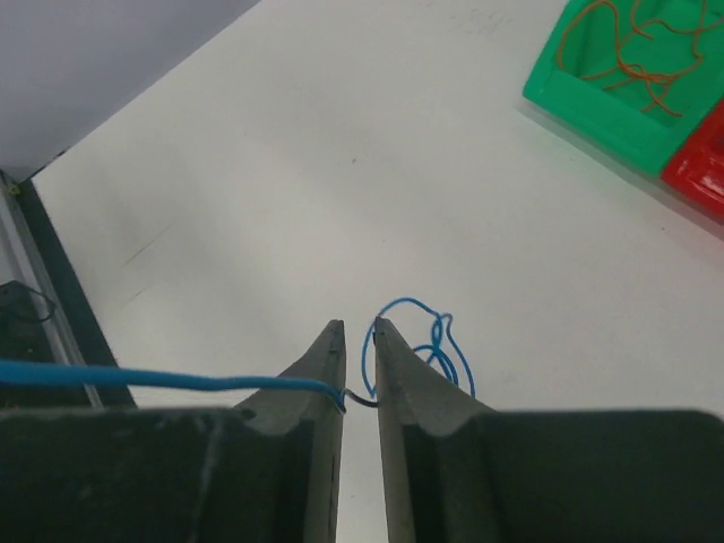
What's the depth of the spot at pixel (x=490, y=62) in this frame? 40.5 centimeters
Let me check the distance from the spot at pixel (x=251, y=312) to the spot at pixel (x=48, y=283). 23.8 centimeters
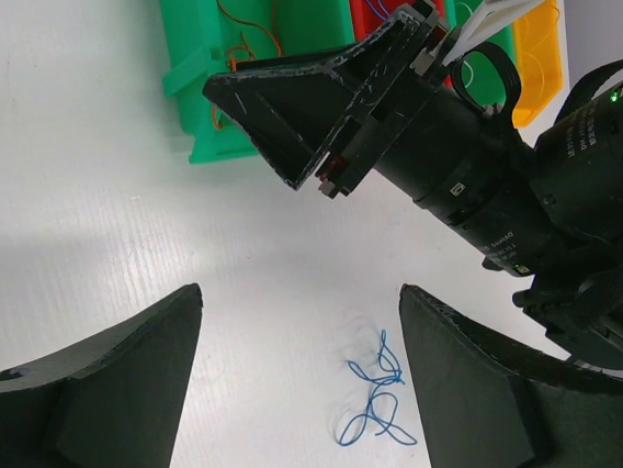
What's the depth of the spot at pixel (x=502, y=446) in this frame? 7.4 centimeters
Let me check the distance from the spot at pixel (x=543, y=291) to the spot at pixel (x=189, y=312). 18.8 centimeters
